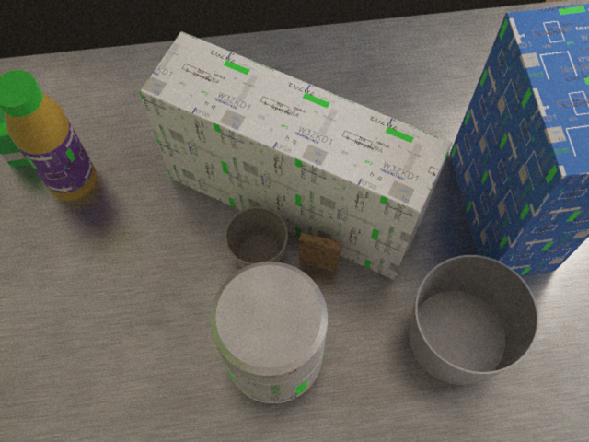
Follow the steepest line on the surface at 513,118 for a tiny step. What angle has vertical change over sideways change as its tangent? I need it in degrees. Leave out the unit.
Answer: 90
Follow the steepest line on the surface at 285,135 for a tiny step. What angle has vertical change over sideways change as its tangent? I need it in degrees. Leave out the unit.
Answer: 0
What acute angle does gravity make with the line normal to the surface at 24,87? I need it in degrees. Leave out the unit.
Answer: 0
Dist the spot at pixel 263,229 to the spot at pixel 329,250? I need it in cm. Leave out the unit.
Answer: 6.8
